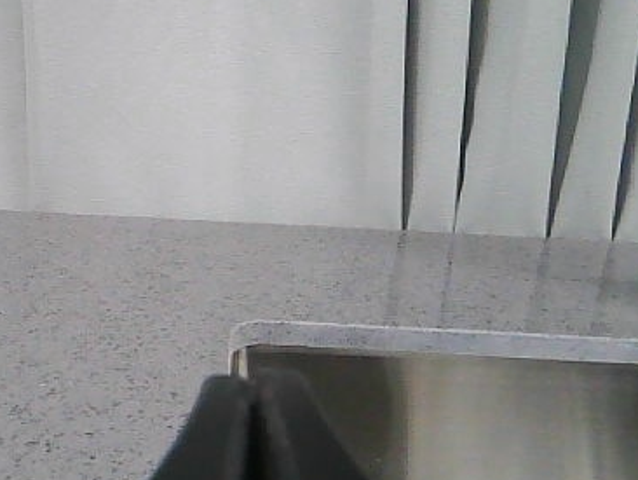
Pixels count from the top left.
Prompt: I need to know which of pixel (276, 161) and pixel (556, 313) is farther from the camera.
Response: pixel (276, 161)

Prompt: Depth reading at pixel (210, 386)? [millimetres]
Response: 111

Prompt: How much is the distance from pixel (480, 154) to pixel (192, 248)? [millimetres]
Response: 225

Prompt: Can you tell how far pixel (462, 131) is from the camera? [millimetres]
Response: 643

Prompt: Estimate, in the real 3D scene, the distance from pixel (556, 313) to pixel (210, 386). [millimetres]
Response: 449

Prompt: distance from pixel (276, 161) to pixel (462, 131)? [millimetres]
Response: 139

Prompt: For this image, determine the depth of pixel (480, 154). [millimetres]
Response: 644

Prompt: How far is pixel (414, 11) from where the picture was taken? [millimetres]
Response: 614

